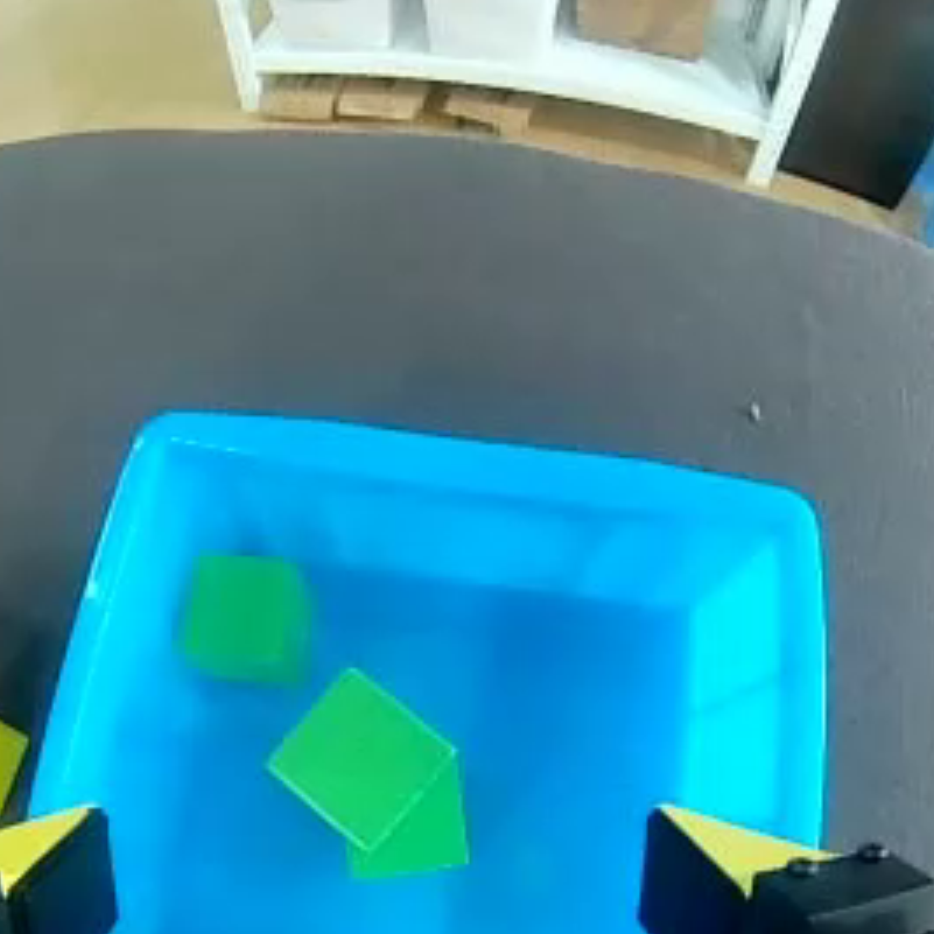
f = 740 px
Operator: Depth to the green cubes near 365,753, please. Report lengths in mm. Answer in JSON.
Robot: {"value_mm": 149}
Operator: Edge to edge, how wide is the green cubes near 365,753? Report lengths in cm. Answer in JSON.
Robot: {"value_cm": 3.0}
